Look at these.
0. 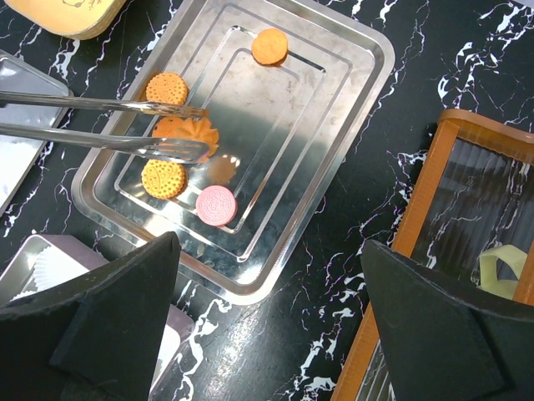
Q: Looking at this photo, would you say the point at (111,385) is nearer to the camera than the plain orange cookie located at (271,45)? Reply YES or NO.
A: YES
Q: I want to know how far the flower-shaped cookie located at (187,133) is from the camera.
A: approx. 0.376 m
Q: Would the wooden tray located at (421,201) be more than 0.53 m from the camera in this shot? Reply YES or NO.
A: NO
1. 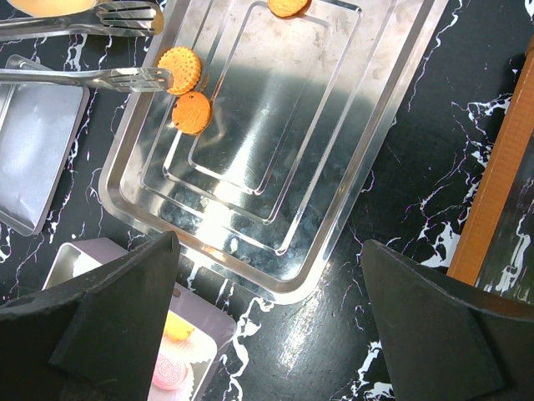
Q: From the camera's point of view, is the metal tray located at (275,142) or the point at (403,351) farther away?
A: the metal tray located at (275,142)
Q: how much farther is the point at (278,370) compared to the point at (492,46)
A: approx. 0.046 m
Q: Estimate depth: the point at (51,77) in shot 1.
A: approx. 0.271 m
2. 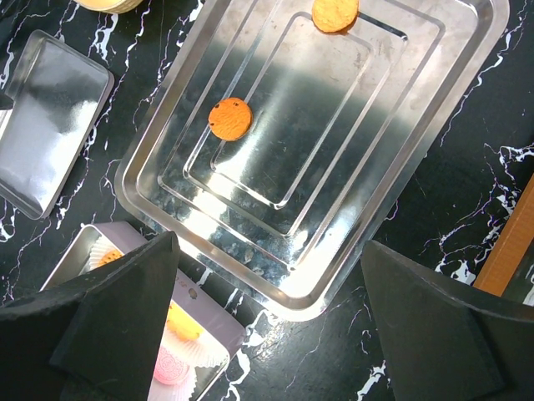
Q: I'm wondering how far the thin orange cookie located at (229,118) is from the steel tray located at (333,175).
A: approx. 0.117 m
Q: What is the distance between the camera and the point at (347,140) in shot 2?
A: approx. 0.308 m
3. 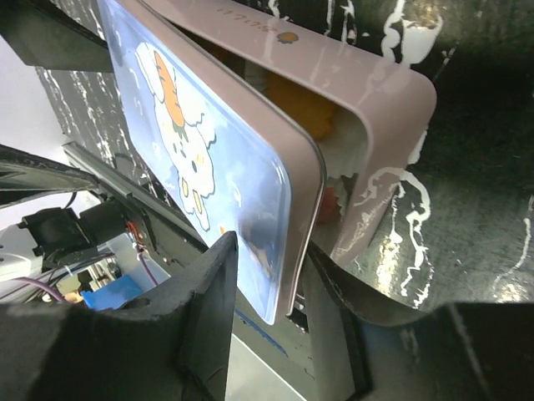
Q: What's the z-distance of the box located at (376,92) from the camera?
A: approx. 0.117 m
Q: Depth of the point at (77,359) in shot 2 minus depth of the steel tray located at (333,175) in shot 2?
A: approx. -0.237 m
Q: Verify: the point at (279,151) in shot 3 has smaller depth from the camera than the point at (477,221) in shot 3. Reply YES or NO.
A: YES
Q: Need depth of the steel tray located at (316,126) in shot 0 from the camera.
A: approx. 0.376 m
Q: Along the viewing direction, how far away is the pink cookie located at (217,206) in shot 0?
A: approx. 0.363 m
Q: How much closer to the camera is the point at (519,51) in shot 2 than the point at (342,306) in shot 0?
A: 0.077 m
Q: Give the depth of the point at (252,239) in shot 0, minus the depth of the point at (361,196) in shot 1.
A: 0.064 m
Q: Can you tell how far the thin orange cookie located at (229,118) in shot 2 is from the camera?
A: approx. 0.324 m
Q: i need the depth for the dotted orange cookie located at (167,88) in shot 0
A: approx. 0.376 m
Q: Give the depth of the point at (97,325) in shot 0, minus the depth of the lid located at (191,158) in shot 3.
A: -0.084 m
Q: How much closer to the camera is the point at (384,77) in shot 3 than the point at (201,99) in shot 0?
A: 0.259 m
